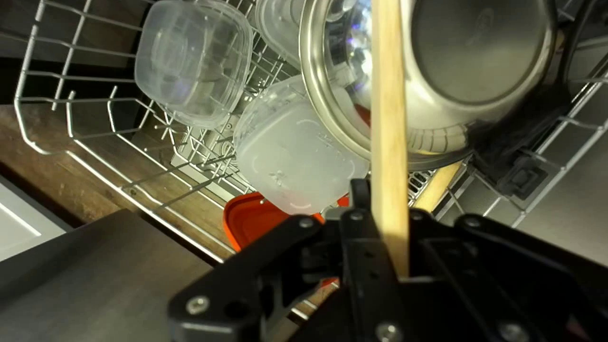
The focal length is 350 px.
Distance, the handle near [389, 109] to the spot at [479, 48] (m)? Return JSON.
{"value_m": 0.233}

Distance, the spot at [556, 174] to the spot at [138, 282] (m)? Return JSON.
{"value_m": 0.982}

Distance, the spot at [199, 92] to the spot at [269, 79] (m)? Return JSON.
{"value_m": 0.093}

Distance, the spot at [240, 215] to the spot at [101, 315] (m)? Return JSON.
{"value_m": 0.580}

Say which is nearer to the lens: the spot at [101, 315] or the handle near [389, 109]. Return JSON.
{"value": "handle near [389, 109]"}

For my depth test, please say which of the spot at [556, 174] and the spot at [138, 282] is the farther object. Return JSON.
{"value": "spot at [138, 282]"}

